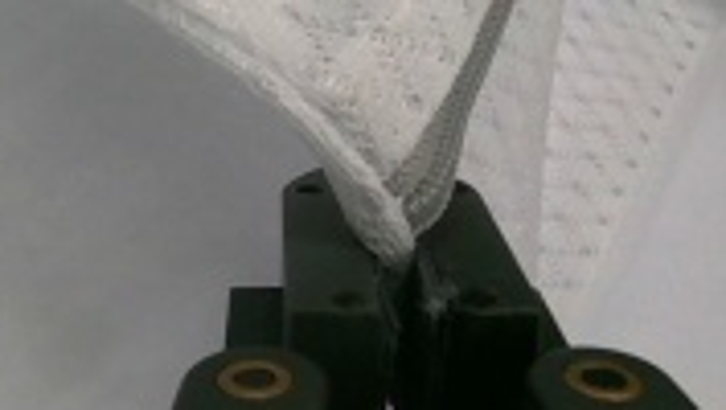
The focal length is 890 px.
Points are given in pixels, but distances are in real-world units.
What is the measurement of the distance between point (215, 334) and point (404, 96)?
50mm

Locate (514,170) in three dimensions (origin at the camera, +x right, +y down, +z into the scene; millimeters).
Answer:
(26, -6, 156)

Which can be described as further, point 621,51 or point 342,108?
point 621,51

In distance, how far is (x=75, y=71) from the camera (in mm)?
128

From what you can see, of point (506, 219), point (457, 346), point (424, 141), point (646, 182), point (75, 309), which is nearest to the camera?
point (457, 346)

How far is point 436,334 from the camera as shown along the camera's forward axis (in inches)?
3.11

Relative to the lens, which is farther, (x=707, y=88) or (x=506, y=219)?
(x=707, y=88)

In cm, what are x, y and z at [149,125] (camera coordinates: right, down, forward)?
(-3.2, -1.2, 13.1)

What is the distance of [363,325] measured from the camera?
78 millimetres

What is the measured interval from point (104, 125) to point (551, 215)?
0.08 m

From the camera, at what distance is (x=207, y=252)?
0.13 m

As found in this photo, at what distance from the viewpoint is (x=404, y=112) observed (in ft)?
0.32

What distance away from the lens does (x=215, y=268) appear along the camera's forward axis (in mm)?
130

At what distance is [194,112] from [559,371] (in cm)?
7.8

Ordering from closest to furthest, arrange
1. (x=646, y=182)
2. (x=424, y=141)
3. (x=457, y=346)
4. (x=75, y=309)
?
(x=457, y=346), (x=424, y=141), (x=75, y=309), (x=646, y=182)

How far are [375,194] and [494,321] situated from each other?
0.064 ft

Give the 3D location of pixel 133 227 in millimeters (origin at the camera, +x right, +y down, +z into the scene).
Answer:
(-33, 3, 126)

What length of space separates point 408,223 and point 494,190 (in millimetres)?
61

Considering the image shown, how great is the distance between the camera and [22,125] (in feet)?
0.40

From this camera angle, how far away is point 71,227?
122 millimetres

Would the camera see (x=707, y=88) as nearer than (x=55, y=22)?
No

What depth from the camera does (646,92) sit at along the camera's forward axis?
0.592ft
